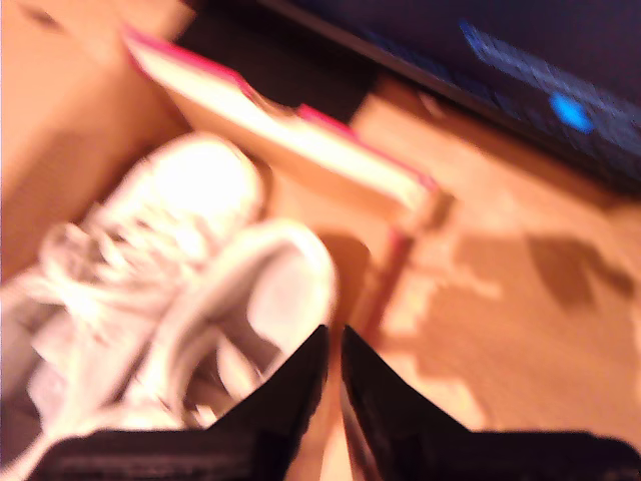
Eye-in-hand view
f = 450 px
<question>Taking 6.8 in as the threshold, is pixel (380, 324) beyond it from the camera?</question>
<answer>Yes.</answer>
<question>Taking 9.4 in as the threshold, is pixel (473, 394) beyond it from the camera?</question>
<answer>Yes.</answer>
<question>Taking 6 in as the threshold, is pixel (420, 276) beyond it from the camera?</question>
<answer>Yes.</answer>
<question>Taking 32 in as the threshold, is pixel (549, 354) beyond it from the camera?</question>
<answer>No.</answer>
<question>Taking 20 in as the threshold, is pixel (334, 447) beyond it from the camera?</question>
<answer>No.</answer>
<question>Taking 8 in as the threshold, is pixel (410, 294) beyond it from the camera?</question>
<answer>Yes.</answer>
